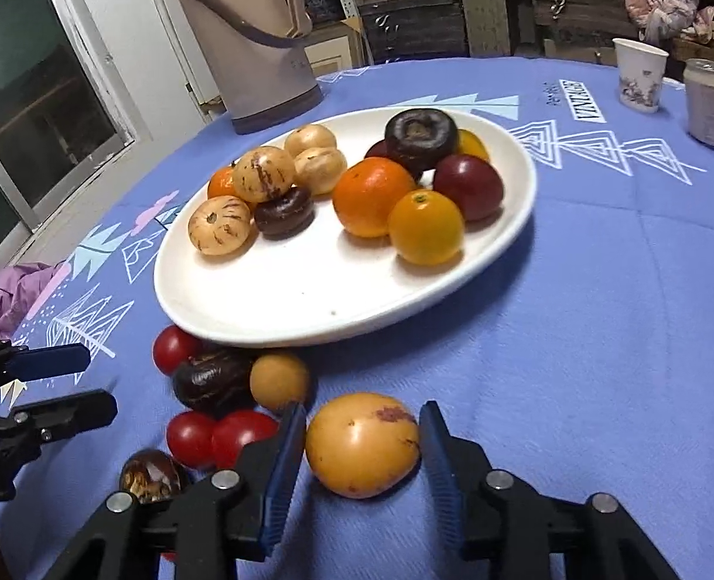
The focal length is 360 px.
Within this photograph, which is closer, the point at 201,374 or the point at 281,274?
the point at 201,374

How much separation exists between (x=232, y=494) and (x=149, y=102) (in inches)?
63.53

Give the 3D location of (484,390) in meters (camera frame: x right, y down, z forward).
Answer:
(0.052, 0.040, 0.136)

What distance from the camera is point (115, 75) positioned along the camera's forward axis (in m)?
1.01

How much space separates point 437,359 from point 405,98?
0.39m

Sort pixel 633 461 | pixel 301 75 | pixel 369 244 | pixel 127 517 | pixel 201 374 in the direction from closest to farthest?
pixel 127 517 < pixel 633 461 < pixel 201 374 < pixel 369 244 < pixel 301 75

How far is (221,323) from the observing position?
0.19 metres

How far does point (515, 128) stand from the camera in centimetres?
29.5

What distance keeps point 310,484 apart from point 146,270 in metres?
0.27

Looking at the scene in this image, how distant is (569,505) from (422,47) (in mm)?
1504

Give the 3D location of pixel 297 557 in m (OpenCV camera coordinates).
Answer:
(-0.023, 0.100, 0.106)

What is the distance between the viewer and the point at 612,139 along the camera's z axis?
0.25m

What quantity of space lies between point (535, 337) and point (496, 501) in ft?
0.32

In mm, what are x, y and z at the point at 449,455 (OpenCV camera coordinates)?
(25, 44, 86)

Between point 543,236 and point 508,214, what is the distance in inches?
1.19

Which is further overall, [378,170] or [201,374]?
[378,170]

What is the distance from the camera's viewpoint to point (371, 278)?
19.1cm

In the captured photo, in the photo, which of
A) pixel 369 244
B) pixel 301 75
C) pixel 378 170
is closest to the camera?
pixel 378 170

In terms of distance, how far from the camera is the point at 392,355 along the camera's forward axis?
161 mm

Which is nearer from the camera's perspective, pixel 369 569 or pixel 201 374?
pixel 369 569

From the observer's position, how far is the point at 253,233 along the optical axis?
255mm

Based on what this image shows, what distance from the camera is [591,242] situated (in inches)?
6.85

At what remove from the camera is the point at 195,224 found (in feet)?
0.76
